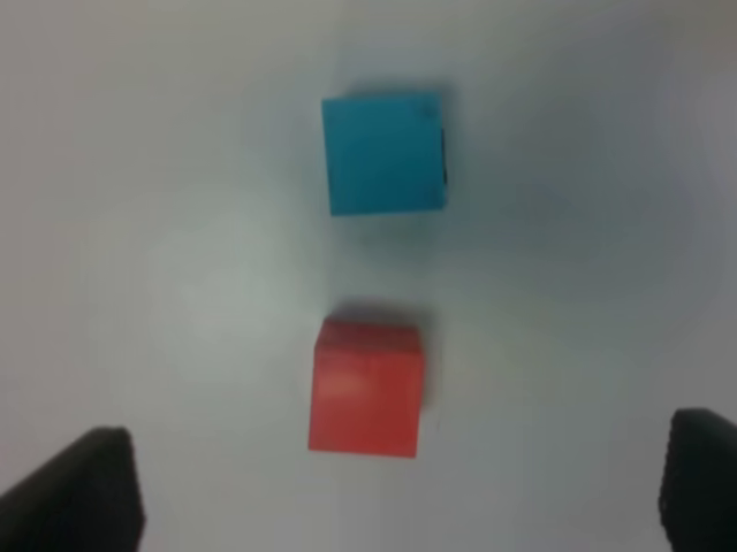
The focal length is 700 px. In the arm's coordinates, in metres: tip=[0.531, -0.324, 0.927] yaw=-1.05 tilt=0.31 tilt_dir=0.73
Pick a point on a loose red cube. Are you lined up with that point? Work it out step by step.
Loose red cube: at (365, 389)
Spot straight below the gripper: (390, 310)
Offset right in the picture ≈ -0.009 m
Offset up in the picture ≈ -0.024 m
Picture right, in the arm's axes = (cos(yaw), sin(yaw)) = (cos(-1.05), sin(-1.05)) = (0.498, -0.867)
Picture up, in the arm's axes = (-sin(yaw), cos(yaw)) = (0.867, 0.498)
Move = offset right * picture right + offset up * picture up = -0.009 * (0.498, -0.867) + (-0.024) * (0.867, 0.498) = (-0.025, -0.004) m
New position = tip + move = (0.531, -0.324) + (-0.025, -0.004) = (0.506, -0.328) m
Distance to move = sqrt((-0.025)^2 + (-0.004)^2) = 0.025 m
Lined up (within 0.02 m)? 0.025 >= 0.02, so no
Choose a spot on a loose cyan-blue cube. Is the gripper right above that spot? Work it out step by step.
Loose cyan-blue cube: at (385, 153)
Spot straight below the gripper: (390, 310)
Offset right in the picture ≈ -0.002 m
Offset up in the picture ≈ 0.060 m
Picture right, in the arm's axes = (cos(yaw), sin(yaw)) = (cos(-1.05), sin(-1.05)) = (0.498, -0.867)
Picture up, in the arm's axes = (-sin(yaw), cos(yaw)) = (0.867, 0.498)
Move = offset right * picture right + offset up * picture up = -0.002 * (0.498, -0.867) + 0.060 * (0.867, 0.498) = (0.051, 0.032) m
New position = tip + move = (0.531, -0.324) + (0.051, 0.032) = (0.582, -0.292) m
Distance to move = sqrt(0.051^2 + 0.032^2) = 0.060 m
Lined up (within 0.02 m)? 0.060 >= 0.02, so no
